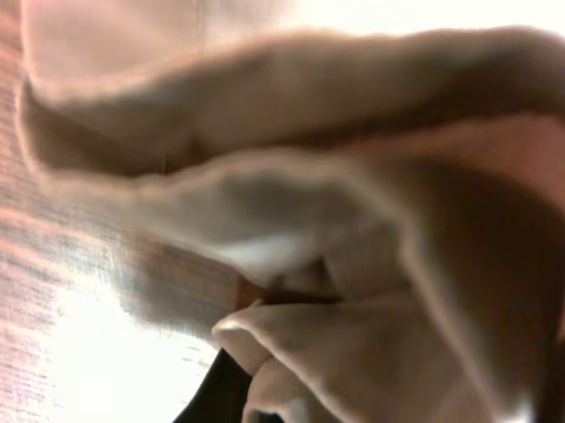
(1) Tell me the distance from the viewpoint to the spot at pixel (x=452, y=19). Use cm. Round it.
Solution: 7
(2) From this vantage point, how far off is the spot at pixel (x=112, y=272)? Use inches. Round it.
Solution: 3
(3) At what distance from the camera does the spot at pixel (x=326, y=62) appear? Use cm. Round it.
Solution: 7
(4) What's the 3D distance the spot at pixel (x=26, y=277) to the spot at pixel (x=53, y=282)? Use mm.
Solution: 6
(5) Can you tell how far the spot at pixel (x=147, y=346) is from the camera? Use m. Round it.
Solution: 0.09
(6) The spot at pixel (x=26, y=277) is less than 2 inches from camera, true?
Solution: no
